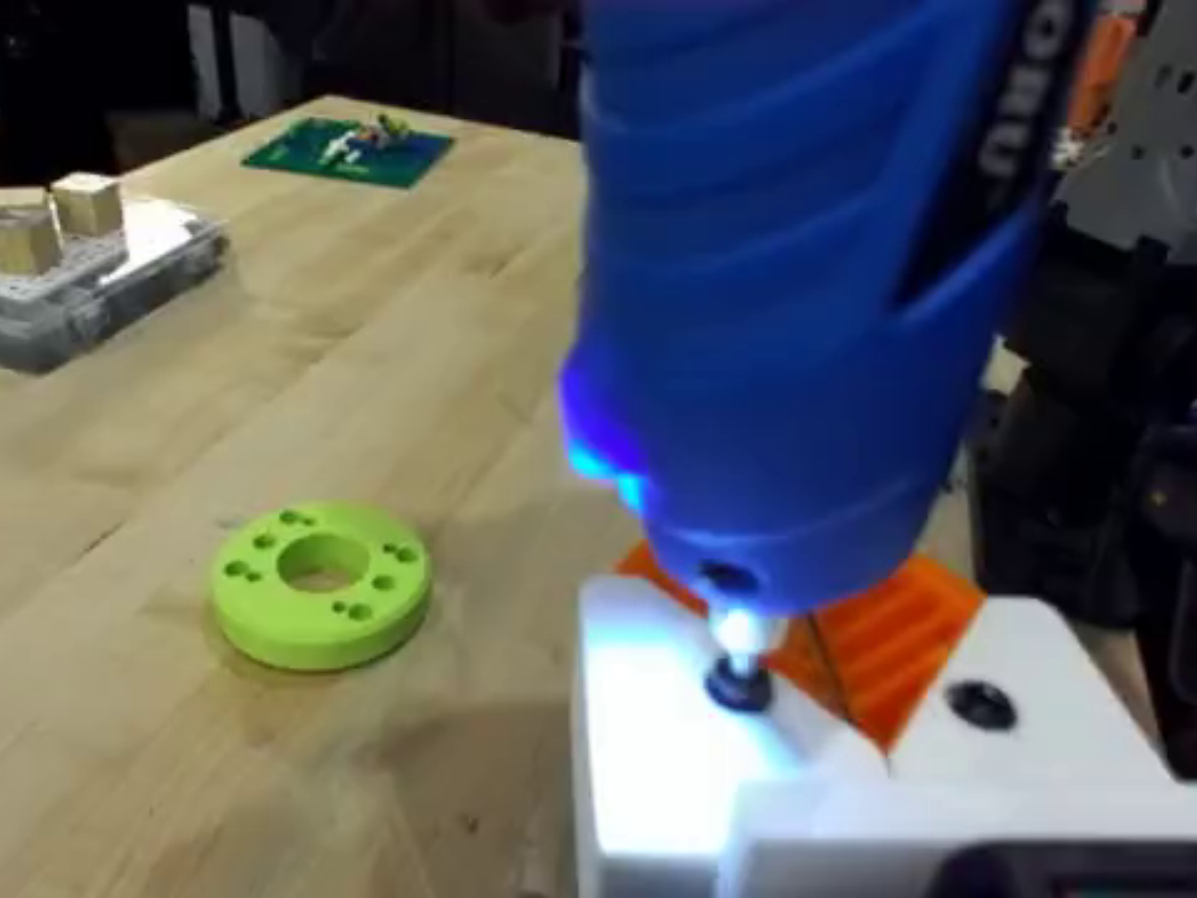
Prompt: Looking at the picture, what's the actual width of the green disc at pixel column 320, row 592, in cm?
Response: 8.7 centimetres

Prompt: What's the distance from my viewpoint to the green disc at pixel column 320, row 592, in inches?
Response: 15.2 inches

